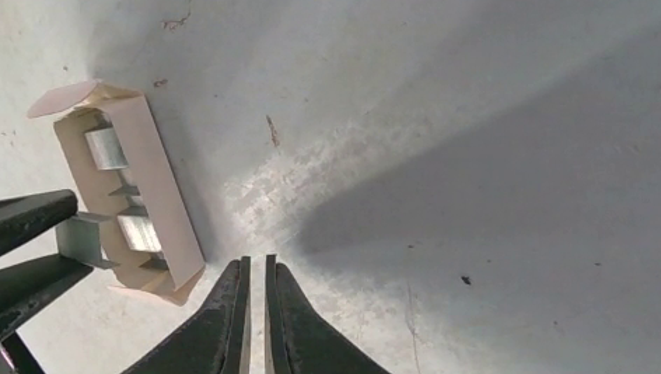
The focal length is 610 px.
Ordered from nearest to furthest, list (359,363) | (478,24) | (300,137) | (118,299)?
(359,363)
(478,24)
(300,137)
(118,299)

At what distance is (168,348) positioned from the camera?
0.286ft

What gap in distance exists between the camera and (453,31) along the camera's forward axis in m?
0.11

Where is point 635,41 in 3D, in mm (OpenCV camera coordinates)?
(44, -21, 93)

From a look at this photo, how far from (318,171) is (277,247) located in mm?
29

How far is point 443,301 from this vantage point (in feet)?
0.44

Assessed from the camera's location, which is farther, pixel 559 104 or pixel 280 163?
pixel 280 163

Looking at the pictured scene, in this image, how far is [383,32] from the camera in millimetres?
114

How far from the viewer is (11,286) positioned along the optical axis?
0.478ft

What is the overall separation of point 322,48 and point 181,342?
65 millimetres

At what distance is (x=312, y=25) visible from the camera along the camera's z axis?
0.12 metres

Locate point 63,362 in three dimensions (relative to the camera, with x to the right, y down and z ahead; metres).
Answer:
(-0.132, 0.087, 0.284)

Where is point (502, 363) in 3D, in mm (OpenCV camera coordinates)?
(36, 37, 131)

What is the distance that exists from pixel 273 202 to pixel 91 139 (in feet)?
0.19

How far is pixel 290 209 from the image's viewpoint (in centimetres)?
14.8

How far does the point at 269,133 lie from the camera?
141 mm

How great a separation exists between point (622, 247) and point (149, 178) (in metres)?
0.11

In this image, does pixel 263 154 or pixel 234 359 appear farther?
pixel 263 154

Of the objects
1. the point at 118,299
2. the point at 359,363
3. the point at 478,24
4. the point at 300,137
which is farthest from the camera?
the point at 118,299

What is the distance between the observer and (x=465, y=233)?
12.3 centimetres

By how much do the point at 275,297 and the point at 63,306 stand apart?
0.593ft

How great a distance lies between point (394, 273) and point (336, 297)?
0.80 inches

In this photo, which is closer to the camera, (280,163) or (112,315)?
(280,163)
